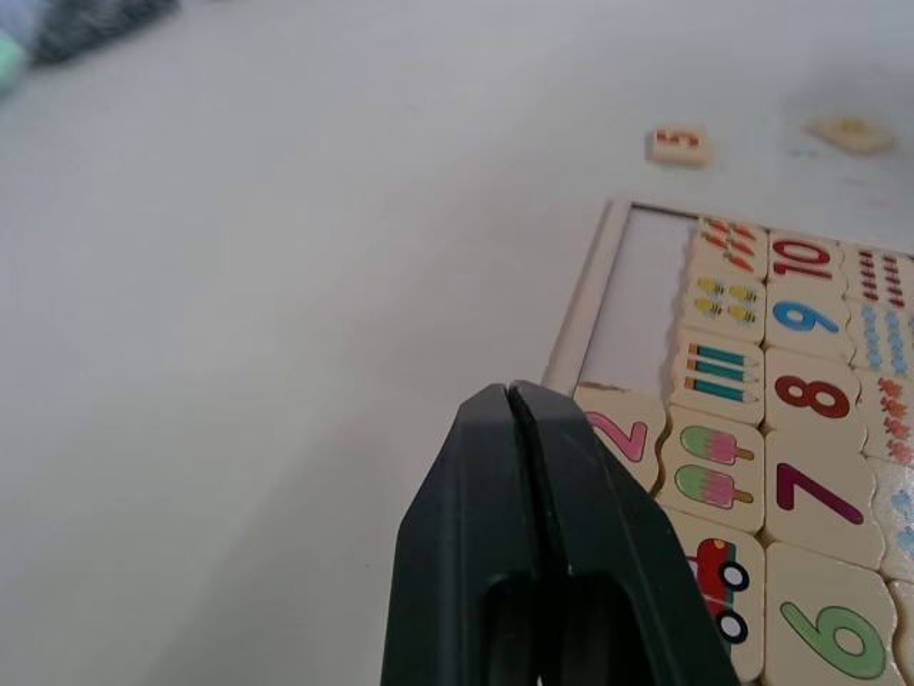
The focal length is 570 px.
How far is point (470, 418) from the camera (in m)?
0.084
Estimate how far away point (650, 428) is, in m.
0.164
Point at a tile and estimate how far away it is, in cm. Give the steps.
Position in the image: (711, 456)
Endpoints: (660, 456), (762, 481)
Span in the image = √((762 - 660)² + (481 - 456)²) = 105 px
Physical span ≈ 2.7 cm
Depth = focal length · physical span / span in the image = 570 · 2.7 / 105 = 14.7 cm
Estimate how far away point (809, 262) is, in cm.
21.7
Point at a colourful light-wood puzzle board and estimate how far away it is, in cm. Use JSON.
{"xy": [747, 382], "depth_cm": 17.5}
